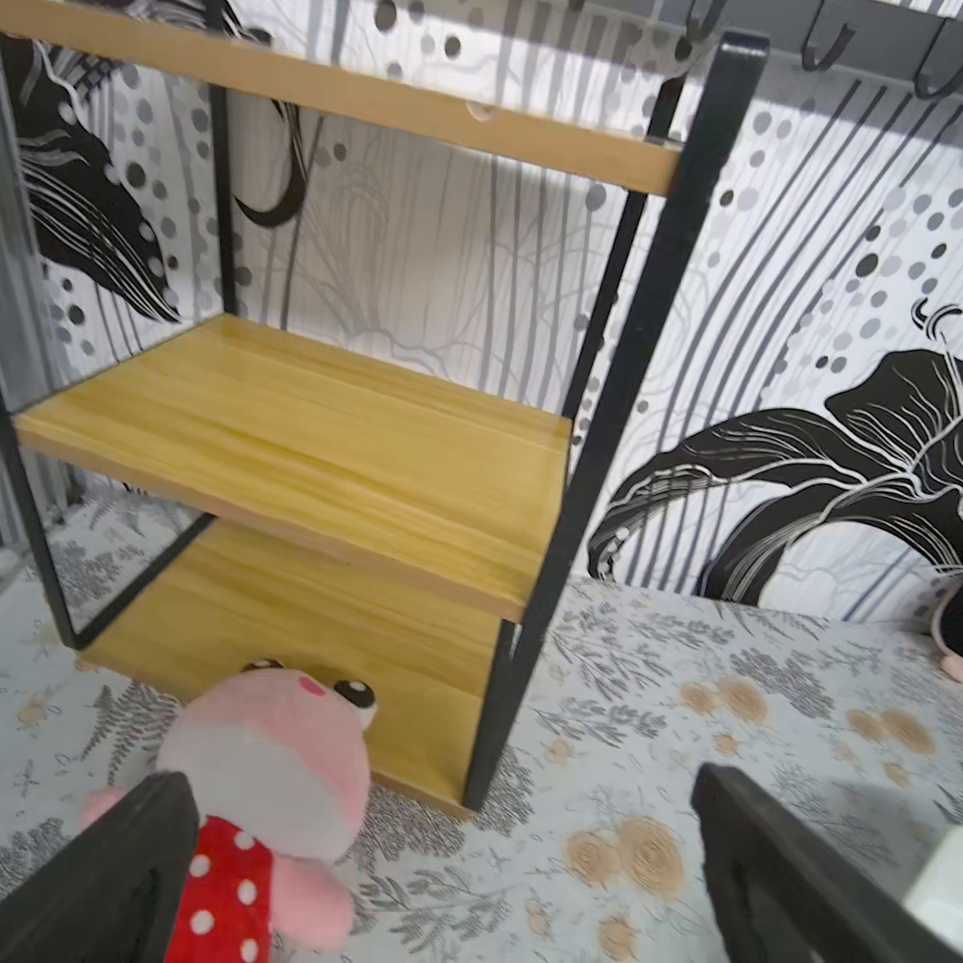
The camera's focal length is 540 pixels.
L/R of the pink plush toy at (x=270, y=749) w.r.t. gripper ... left
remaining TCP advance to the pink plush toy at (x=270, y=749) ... 0.118 meters
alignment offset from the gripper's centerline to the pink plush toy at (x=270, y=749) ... left 0.079 meters, then down 0.137 meters
